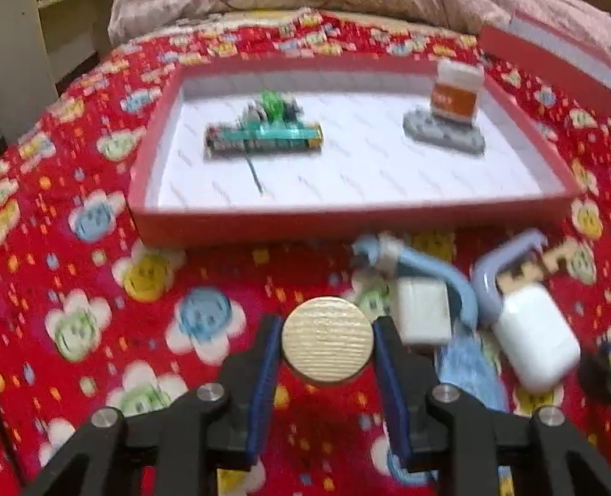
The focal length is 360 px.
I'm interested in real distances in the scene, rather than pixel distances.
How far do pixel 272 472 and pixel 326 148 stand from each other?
0.652 feet

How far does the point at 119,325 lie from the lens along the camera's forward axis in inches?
6.38

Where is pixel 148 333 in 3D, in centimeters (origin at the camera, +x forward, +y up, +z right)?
(16.2, -4.3, -7.8)

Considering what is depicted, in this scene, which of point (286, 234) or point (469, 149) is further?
point (469, 149)

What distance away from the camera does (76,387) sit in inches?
5.53

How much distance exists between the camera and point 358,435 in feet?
0.459

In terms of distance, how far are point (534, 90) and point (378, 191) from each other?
337mm

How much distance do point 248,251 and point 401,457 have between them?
0.458 ft

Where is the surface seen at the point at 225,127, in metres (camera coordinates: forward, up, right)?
(0.226, 0.080, -0.055)

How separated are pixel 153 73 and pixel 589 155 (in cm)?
46.2

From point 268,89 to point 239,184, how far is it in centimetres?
11.8

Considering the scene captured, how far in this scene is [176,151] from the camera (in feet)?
0.763

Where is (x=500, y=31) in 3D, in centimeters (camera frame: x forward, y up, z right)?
(40.3, 32.7, 29.2)

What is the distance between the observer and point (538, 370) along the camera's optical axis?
13.6cm

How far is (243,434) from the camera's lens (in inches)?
2.77

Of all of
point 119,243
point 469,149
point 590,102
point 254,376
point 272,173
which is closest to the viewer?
point 254,376

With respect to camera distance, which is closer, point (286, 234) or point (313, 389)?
point (313, 389)

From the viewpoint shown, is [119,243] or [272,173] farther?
[272,173]

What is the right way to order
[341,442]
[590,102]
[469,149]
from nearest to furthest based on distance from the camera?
[341,442], [469,149], [590,102]

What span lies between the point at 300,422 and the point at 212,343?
2.16 inches

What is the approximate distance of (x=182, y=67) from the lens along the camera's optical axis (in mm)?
256

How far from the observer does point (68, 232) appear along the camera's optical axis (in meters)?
0.189

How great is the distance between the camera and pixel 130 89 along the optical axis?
0.307 metres
